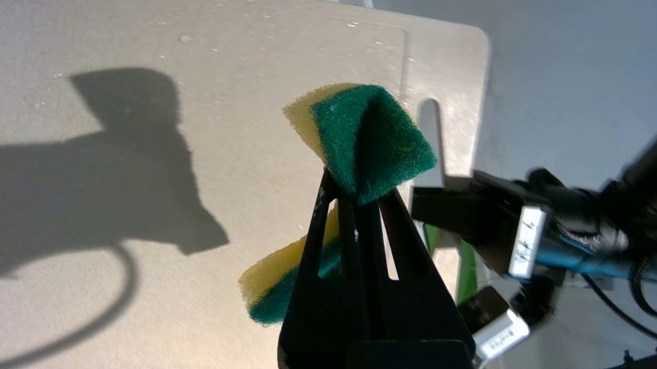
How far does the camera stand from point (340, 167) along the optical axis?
0.10m

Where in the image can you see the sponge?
[366,138]

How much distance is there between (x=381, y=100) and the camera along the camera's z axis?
10.1 cm

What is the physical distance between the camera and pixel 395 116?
9.9 centimetres

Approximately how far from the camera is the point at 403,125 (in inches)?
3.85

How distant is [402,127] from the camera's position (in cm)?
9.7
